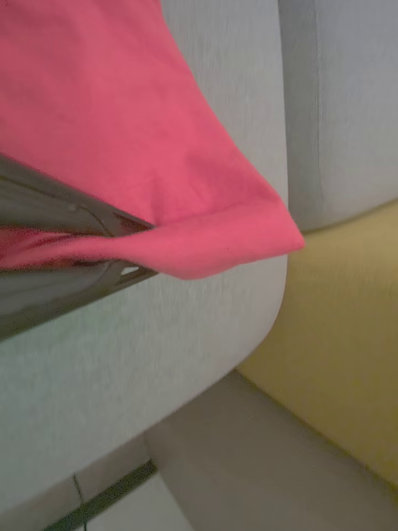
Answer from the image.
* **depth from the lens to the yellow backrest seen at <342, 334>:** 37.4 cm.
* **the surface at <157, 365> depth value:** 22.1 cm.
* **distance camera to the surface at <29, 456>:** 17.2 cm.
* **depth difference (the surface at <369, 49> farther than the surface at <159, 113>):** 19.8 cm.
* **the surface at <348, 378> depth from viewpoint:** 38.0 cm.
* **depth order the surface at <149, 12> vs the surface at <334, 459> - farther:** The surface at <334, 459>.
